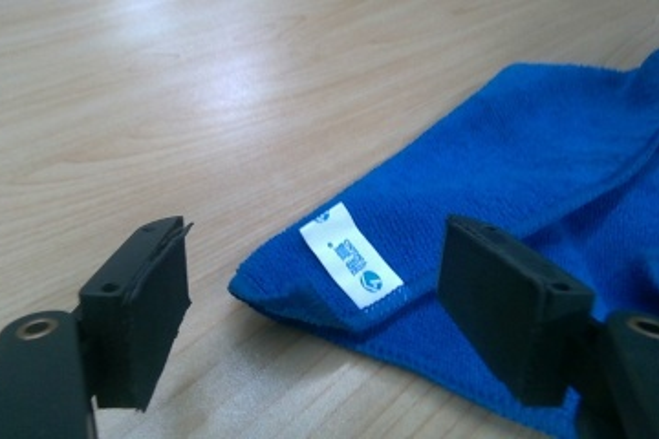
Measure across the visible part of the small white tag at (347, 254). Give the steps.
True size ≈ 3.5 cm
Endpoints: (318, 216), (381, 297)
Apparent size = √((381 − 318)² + (297 − 216)²) = 103 px
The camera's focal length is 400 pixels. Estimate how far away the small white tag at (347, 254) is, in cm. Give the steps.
Depth = focal length × true size ÷ apparent size = 400 × 3.5 ÷ 103 = 13.6 cm
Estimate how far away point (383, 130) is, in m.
0.205
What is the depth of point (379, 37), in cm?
26.7
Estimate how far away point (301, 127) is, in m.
0.202
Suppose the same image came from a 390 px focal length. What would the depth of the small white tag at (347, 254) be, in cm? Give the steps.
Depth = focal length × true size ÷ apparent size = 390 × 3.5 ÷ 103 = 13.3 cm
